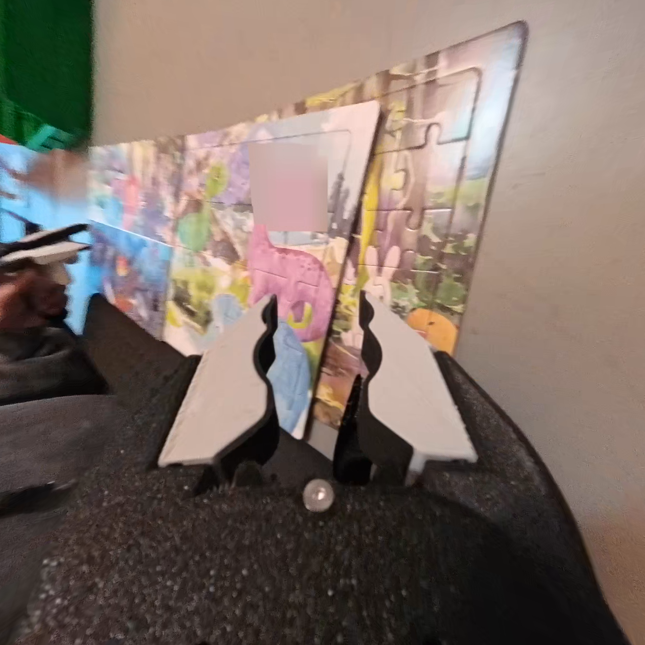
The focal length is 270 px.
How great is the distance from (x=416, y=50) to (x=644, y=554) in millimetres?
242

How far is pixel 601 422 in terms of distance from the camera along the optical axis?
0.106 meters

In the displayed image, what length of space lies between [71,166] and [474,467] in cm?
80.3

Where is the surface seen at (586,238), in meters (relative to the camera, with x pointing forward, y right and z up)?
(0.106, 0.104, 0.033)

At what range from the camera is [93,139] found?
0.459 metres

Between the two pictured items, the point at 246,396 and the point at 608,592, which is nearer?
the point at 246,396

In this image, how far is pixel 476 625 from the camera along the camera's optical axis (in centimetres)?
3.8

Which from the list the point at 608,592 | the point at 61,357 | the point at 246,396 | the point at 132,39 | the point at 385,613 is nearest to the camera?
the point at 385,613

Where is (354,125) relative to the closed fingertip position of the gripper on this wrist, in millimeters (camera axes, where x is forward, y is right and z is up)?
(12, 20, 105)

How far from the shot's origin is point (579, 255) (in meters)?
0.108

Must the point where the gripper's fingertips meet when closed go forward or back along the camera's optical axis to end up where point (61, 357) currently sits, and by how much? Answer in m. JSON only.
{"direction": "forward", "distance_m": 0.285}

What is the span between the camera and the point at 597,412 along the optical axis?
107mm

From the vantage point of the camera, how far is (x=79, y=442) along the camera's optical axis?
29.2cm

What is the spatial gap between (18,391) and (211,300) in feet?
1.196

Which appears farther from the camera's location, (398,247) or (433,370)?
(398,247)

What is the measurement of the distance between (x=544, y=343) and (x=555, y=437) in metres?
0.040

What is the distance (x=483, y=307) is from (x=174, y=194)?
0.326m

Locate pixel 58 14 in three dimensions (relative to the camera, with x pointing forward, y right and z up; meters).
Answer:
(0.405, -0.395, 0.462)

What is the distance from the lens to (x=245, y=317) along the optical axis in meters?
0.112

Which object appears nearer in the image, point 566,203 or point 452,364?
point 452,364

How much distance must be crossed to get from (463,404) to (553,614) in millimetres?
41

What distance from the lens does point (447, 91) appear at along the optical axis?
13.3 centimetres

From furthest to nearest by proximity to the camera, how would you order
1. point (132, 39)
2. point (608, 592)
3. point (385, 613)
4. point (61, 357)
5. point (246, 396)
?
point (61, 357)
point (132, 39)
point (608, 592)
point (246, 396)
point (385, 613)

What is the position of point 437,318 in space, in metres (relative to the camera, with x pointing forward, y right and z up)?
(0.141, 0.060, 0.002)

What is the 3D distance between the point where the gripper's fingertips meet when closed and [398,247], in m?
0.051

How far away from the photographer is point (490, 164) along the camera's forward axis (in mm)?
124

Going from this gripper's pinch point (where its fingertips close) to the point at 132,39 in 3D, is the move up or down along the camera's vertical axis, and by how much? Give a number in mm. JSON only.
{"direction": "up", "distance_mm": 351}
